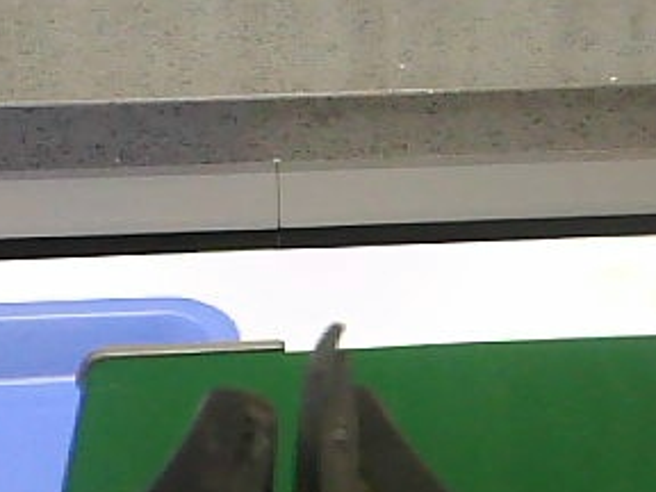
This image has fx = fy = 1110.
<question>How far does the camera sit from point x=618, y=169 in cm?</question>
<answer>62.0 cm</answer>
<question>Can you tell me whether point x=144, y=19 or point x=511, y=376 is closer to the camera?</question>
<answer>Point x=511, y=376</answer>
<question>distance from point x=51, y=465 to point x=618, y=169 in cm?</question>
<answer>34.0 cm</answer>
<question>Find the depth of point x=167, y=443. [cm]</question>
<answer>39.7 cm</answer>
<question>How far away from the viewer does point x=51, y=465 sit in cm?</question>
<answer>48.0 cm</answer>
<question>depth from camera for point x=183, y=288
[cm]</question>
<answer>59.8 cm</answer>
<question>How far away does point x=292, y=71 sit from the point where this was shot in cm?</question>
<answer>61.0 cm</answer>
